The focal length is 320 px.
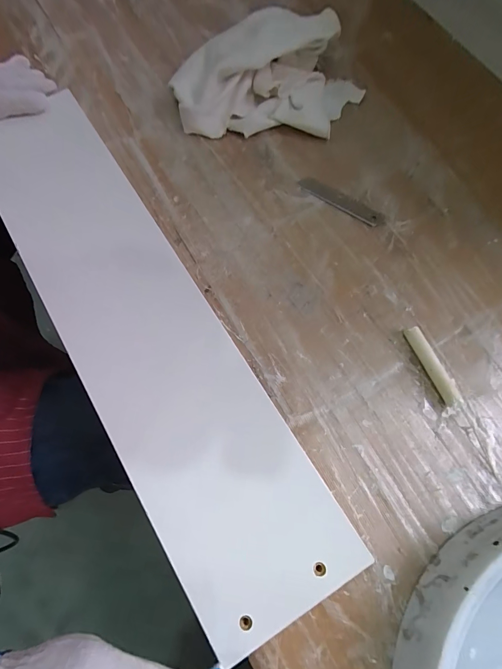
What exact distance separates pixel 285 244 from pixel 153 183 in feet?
0.52

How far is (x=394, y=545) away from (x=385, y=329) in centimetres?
18.1

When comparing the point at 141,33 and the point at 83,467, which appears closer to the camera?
the point at 83,467

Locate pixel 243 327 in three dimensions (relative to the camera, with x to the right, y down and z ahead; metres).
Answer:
(-0.009, -0.005, 0.304)

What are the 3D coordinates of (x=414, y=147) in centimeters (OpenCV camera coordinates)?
(18.3, -20.9, 39.8)

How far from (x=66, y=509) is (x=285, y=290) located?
1.01m

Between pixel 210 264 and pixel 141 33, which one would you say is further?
pixel 141 33

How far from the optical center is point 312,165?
0.38 meters

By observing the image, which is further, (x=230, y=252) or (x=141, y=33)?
(x=141, y=33)

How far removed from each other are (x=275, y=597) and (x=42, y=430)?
26.8 cm

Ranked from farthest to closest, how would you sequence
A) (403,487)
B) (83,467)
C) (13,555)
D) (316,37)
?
(13,555)
(316,37)
(83,467)
(403,487)

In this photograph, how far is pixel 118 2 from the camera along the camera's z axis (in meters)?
0.45

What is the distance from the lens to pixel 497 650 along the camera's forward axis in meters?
0.21

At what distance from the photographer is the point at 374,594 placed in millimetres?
233

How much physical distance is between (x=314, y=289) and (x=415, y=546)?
0.23 meters

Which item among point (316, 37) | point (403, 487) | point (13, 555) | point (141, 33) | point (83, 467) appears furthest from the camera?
point (13, 555)

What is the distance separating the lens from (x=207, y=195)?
357 millimetres

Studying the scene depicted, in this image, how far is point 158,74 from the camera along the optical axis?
0.42 m

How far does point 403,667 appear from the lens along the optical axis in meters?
0.21

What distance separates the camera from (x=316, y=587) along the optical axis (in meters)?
0.22

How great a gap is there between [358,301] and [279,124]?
227 millimetres

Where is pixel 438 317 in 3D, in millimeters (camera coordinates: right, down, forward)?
(174, -14, 320)

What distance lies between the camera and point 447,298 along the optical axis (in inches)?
12.91
